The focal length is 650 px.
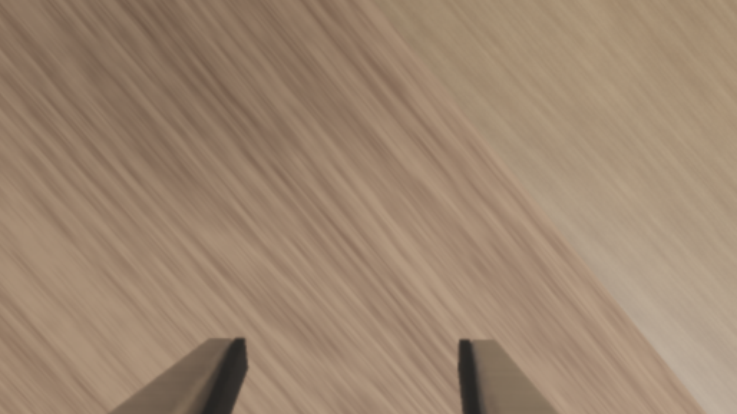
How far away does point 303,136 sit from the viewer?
19.9cm

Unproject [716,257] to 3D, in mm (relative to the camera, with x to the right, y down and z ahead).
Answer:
(112, 16, 204)

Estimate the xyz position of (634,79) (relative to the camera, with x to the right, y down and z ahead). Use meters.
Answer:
(0.083, -0.040, 0.198)

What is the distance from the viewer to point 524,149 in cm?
20.1

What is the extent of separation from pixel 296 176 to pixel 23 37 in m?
0.09

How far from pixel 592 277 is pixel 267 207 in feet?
0.34

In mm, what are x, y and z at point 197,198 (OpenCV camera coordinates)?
(-52, -3, 201)

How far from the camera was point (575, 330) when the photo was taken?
20.4 cm

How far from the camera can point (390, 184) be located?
200mm

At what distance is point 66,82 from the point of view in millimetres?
198

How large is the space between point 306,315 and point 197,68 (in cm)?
8.3

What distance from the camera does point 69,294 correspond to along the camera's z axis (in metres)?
0.20

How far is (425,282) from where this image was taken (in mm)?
203

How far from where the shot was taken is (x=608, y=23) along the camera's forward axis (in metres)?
0.20

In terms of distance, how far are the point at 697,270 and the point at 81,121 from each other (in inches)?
7.78

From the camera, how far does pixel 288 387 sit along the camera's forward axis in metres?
0.21

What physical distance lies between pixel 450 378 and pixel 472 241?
0.04 metres
